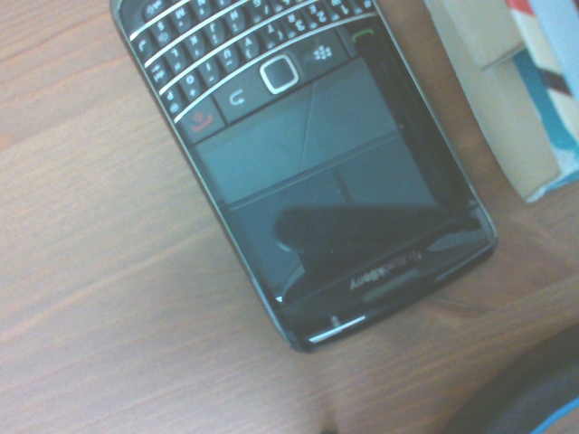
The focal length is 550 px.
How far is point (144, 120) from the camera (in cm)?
14.5
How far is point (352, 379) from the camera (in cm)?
14.5
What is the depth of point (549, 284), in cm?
14.5
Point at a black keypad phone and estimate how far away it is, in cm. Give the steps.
Pixel: (308, 173)
Edges: (200, 182), (412, 74)
Apparent size = sqrt((412 - 200)**2 + (182 - 74)**2) = 238 px
Actual size ~ 5.8 cm
Distance = focal length * actual size / apparent size = 550 * 5.8 / 238 = 13.4 cm
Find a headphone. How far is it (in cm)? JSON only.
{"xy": [534, 401], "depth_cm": 12.5}
